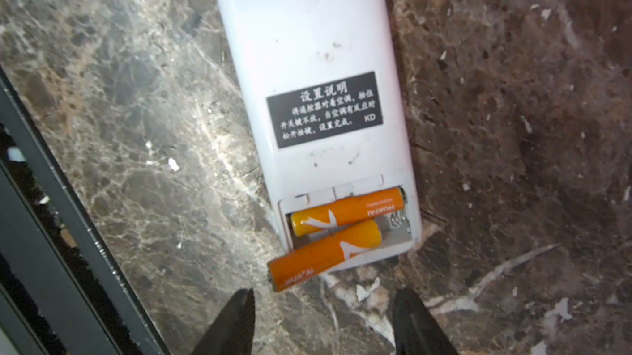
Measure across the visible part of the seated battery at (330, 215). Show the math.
Physical span: about 4.2 cm
Edges: (291, 227), (404, 195)
Span in pixels = sqrt((404 - 291)^2 + (227 - 195)^2) = 117 px
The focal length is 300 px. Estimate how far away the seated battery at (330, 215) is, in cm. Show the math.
Depth = focal length * physical span / span in pixels = 300 * 4.2 / 117 = 10.8 cm
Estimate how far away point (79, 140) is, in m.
0.119
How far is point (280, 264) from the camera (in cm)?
10.4
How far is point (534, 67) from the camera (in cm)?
12.0
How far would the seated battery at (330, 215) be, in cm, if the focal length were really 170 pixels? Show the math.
Depth = focal length * physical span / span in pixels = 170 * 4.2 / 117 = 6.1 cm
